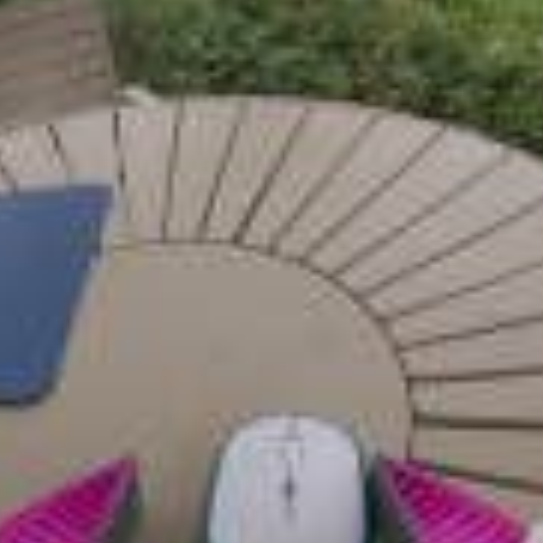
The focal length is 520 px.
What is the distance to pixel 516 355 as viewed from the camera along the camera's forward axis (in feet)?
0.83

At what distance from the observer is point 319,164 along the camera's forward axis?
416 millimetres

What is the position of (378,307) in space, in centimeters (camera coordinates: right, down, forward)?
(5.9, 2.0, 28.3)

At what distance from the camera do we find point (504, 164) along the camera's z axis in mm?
430

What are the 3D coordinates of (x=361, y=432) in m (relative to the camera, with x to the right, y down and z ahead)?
(0.039, 0.070, 0.218)

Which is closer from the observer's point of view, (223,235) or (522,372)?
(522,372)

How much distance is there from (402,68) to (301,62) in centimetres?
44.8

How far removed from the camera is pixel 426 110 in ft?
5.45

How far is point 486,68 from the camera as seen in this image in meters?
1.43

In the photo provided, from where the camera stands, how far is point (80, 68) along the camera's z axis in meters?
0.91

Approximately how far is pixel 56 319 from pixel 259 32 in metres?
2.08

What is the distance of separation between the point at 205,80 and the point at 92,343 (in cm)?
213.1

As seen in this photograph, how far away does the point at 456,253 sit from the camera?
32.3cm

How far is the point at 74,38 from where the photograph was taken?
889 mm

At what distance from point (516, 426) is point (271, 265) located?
166 millimetres

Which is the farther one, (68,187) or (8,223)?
(68,187)

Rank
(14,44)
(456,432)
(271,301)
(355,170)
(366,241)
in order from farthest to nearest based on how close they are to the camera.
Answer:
(14,44) > (355,170) > (366,241) > (271,301) > (456,432)

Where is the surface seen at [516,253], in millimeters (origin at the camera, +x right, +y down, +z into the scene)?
(164, -12, 323)

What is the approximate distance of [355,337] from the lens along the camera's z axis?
0.26 meters

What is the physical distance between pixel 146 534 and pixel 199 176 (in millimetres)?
283

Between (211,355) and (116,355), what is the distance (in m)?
0.05

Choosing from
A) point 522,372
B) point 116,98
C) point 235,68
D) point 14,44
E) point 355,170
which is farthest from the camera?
point 235,68
